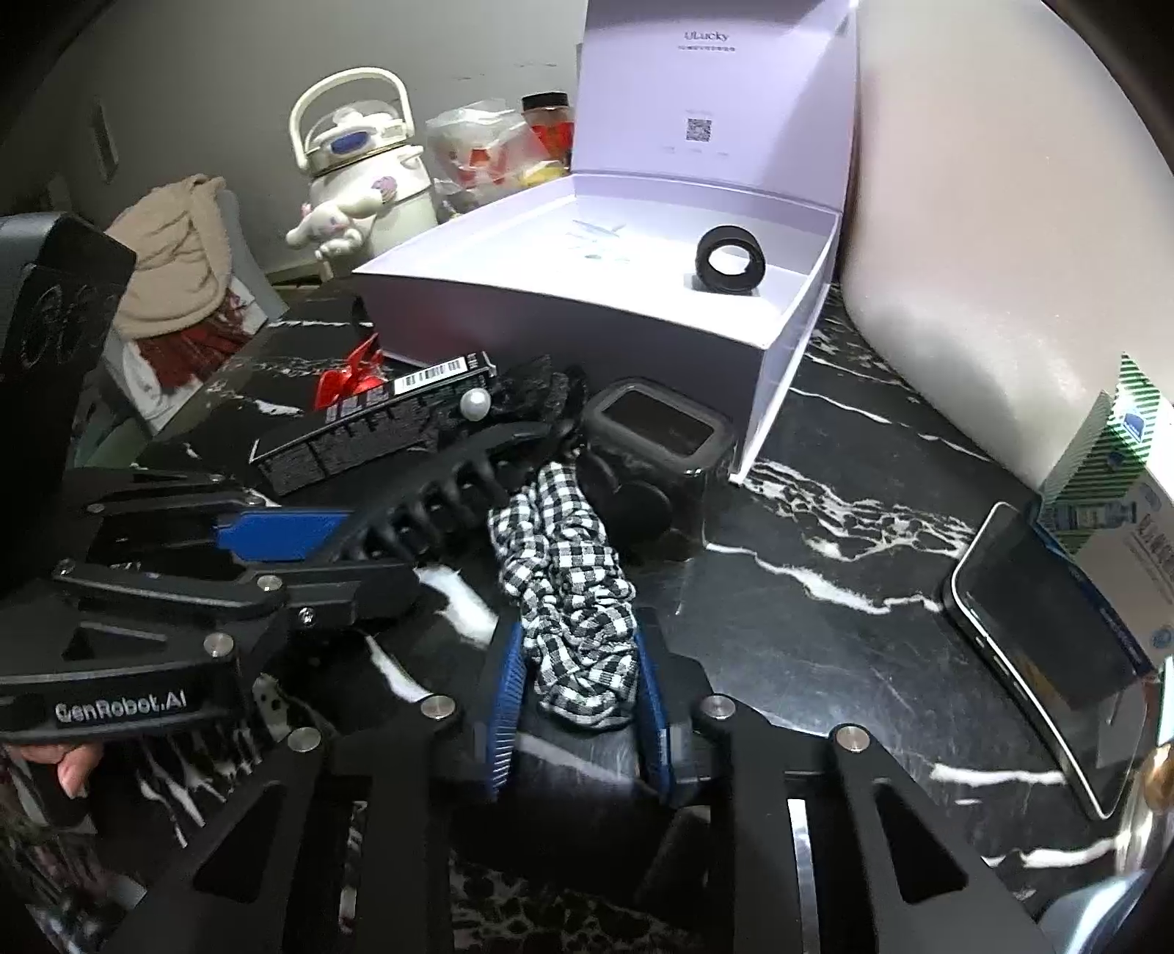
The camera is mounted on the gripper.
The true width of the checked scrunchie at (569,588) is 3.1 cm.
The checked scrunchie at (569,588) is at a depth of 12.1 cm.
